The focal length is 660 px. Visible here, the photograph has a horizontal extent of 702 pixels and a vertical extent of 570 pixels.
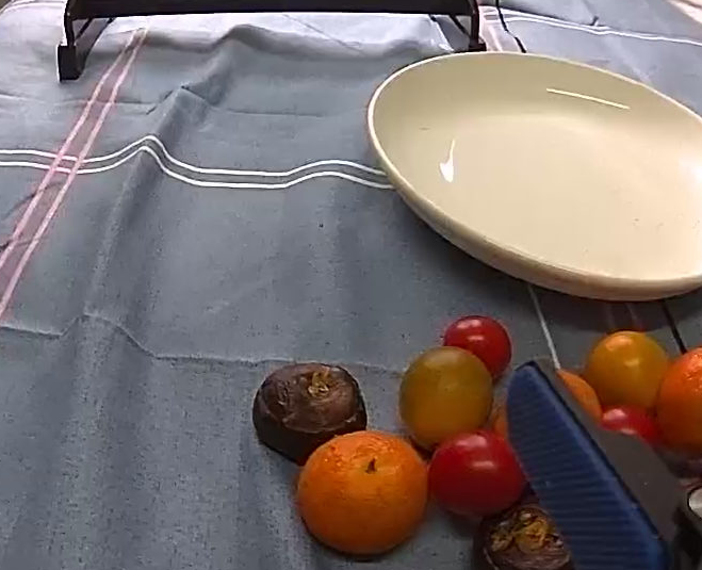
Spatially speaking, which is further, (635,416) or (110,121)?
(110,121)

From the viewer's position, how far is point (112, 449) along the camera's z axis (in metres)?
0.231

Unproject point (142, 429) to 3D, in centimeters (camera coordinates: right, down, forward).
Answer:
(-7.9, 5.8, 24.2)

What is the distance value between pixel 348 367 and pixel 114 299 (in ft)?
0.356

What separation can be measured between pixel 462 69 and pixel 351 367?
0.871 ft

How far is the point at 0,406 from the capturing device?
241 millimetres

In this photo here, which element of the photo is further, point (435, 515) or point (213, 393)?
point (213, 393)

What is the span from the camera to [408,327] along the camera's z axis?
30.0 cm

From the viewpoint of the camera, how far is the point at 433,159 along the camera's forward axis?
0.396 m

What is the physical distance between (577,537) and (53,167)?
1.216 ft

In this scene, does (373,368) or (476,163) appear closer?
(373,368)

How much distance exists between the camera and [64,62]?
47.0cm

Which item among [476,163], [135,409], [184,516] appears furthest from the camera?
[476,163]

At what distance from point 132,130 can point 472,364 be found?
280 mm

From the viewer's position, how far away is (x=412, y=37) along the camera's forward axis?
1.876ft

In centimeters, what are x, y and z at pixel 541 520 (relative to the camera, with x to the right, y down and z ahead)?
(6.6, 8.0, 20.5)

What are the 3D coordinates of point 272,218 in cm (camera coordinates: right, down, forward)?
(-4.3, -3.6, 35.1)

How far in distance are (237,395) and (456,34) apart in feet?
1.367

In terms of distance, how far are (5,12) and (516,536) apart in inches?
25.56

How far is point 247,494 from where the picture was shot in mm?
228

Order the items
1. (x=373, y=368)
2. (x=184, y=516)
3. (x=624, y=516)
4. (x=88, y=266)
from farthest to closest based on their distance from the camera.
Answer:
1. (x=88, y=266)
2. (x=373, y=368)
3. (x=184, y=516)
4. (x=624, y=516)

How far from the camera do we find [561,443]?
98 millimetres

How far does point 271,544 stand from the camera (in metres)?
0.213
